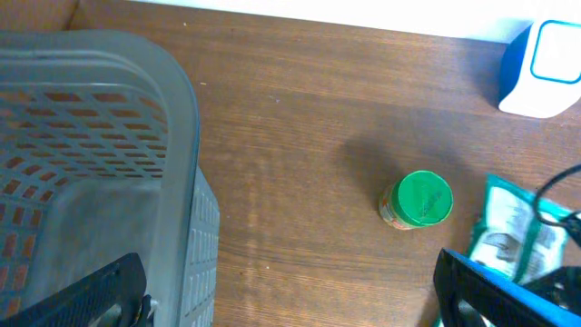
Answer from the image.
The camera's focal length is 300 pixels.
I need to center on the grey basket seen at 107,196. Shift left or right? left
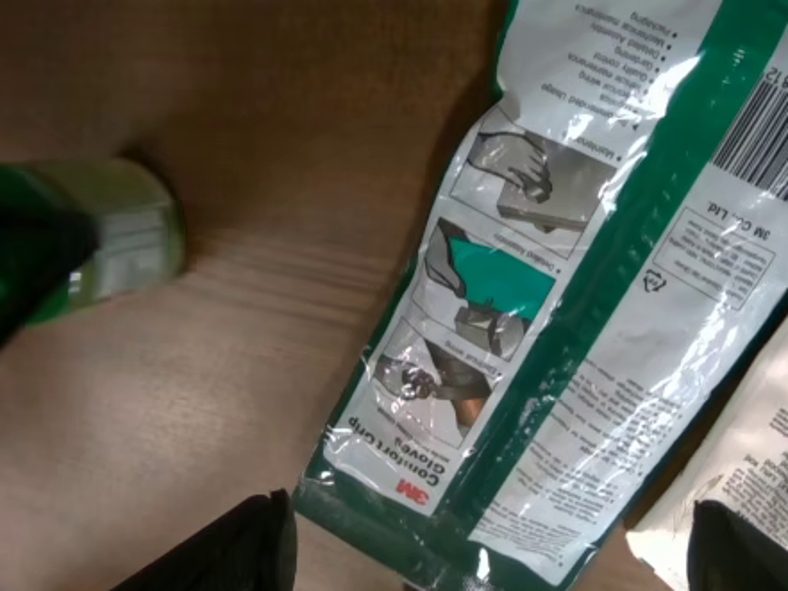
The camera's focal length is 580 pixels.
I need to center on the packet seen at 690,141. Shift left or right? right
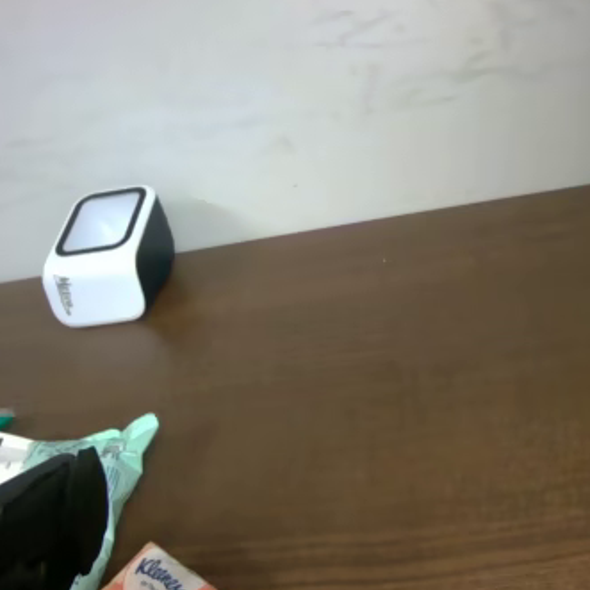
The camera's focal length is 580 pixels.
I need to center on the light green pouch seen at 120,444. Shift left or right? left
